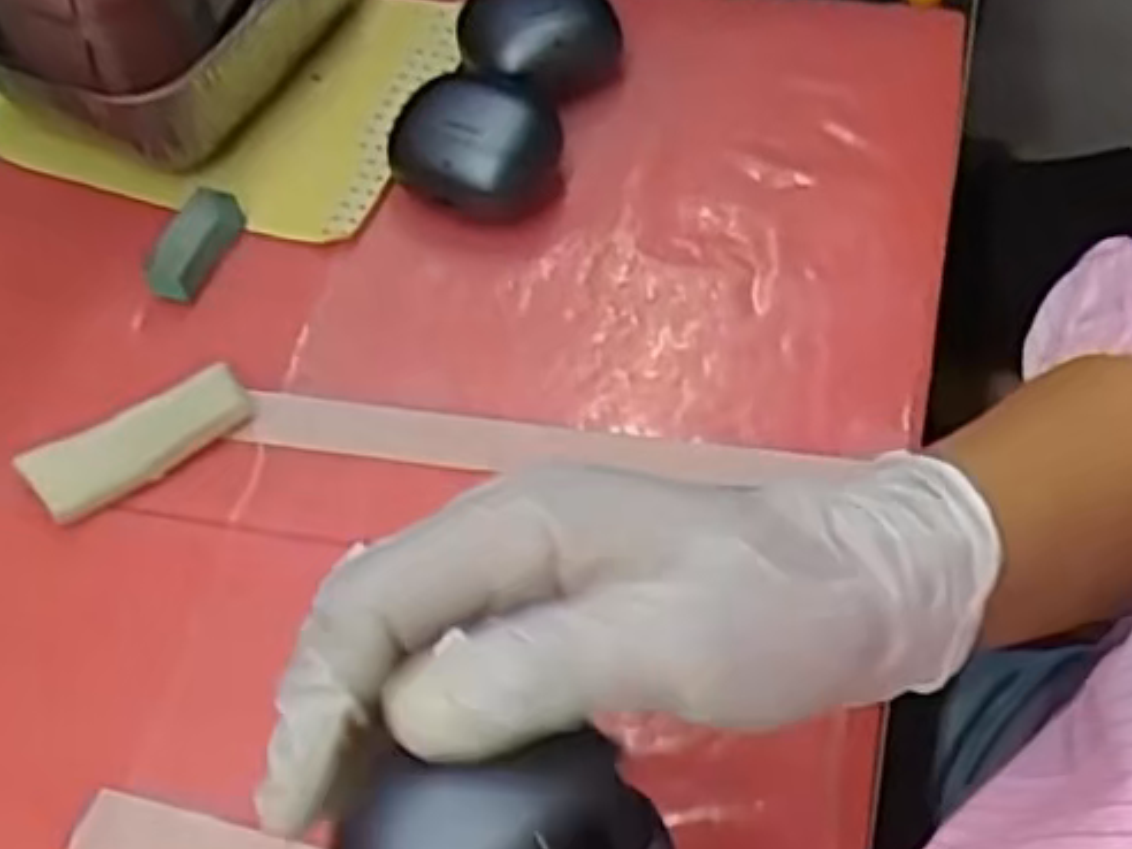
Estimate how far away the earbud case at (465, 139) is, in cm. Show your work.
Opposite edges: (387, 147), (564, 147)
Actual size ≈ 6.0 cm
Size in the image = 564 - 387 = 177 px
Focal length ≈ 1300 px
Depth = focal length × actual size / size in the image = 1300 × 6.0 / 177 = 44.1 cm
